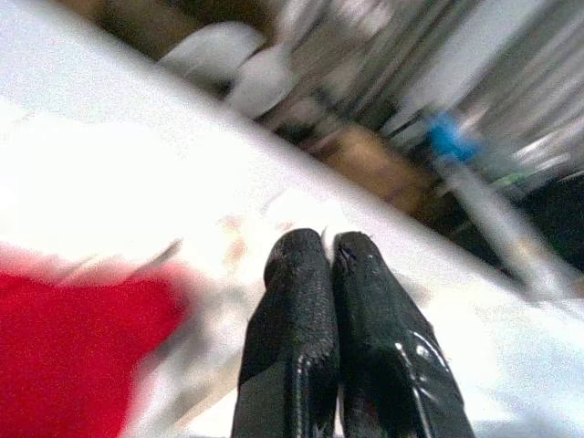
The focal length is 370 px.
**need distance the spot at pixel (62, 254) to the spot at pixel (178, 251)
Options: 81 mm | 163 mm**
81 mm

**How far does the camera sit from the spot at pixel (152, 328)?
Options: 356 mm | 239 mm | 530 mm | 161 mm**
239 mm

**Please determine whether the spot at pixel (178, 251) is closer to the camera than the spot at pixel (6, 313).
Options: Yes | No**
No

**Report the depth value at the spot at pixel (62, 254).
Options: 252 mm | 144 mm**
252 mm

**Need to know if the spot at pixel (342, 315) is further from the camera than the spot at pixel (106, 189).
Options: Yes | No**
No

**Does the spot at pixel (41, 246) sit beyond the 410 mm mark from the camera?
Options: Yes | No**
No

